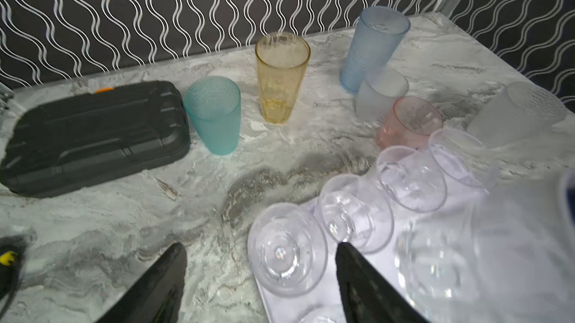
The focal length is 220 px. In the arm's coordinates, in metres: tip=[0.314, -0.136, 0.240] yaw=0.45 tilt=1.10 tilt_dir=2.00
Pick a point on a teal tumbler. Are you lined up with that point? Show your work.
Teal tumbler: at (212, 99)
Where the gripper would land if lowered straight down: (256, 284)
Offset right in the image ≈ -0.073 m
Offset up in the image ≈ 0.226 m
Image right, in the arm's axes = (cos(yaw), sin(yaw)) = (cos(0.45), sin(0.45)) = (0.900, 0.435)
Image up, in the arm's axes = (-sin(yaw), cos(yaw)) = (-0.435, 0.900)
Move = offset right × image right + offset up × image up = -0.073 × (0.900, 0.435) + 0.226 × (-0.435, 0.900) = (-0.164, 0.172) m
Goal = tip + move = (0.314, -0.136) + (-0.164, 0.172) = (0.150, 0.036) m
Length of the move = √((-0.164)² + 0.172²) = 0.238 m
Lined up (within 0.02 m)? 0.238 ≥ 0.02, so no
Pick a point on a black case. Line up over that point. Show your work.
Black case: at (84, 140)
Where the gripper would land if lowered straight down: (256, 284)
Offset right in the image ≈ -0.254 m
Offset up in the image ≈ 0.162 m
Image right, in the arm's axes = (cos(yaw), sin(yaw)) = (cos(0.45), sin(0.45)) = (0.900, 0.435)
Image up, in the arm's axes = (-sin(yaw), cos(yaw)) = (-0.435, 0.900)
Move = offset right × image right + offset up × image up = -0.254 × (0.900, 0.435) + 0.162 × (-0.435, 0.900) = (-0.299, 0.035) m
Goal = tip + move = (0.314, -0.136) + (-0.299, 0.035) = (0.015, -0.101) m
Length of the move = √((-0.299)² + 0.035²) = 0.301 m
Lined up already (within 0.02 m)? 0.301 ≥ 0.02, so no
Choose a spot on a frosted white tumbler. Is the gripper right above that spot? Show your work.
Frosted white tumbler: at (379, 93)
Where the gripper would land if lowered straight down: (256, 284)
Offset right in the image ≈ 0.203 m
Offset up in the image ≈ 0.248 m
Image right, in the arm's axes = (cos(yaw), sin(yaw)) = (cos(0.45), sin(0.45)) = (0.900, 0.435)
Image up, in the arm's axes = (-sin(yaw), cos(yaw)) = (-0.435, 0.900)
Move = offset right × image right + offset up × image up = 0.203 × (0.900, 0.435) + 0.248 × (-0.435, 0.900) = (0.075, 0.312) m
Goal = tip + move = (0.314, -0.136) + (0.075, 0.312) = (0.389, 0.176) m
Length of the move = √(0.075² + 0.312²) = 0.321 m
Lined up (within 0.02 m)? 0.321 ≥ 0.02, so no
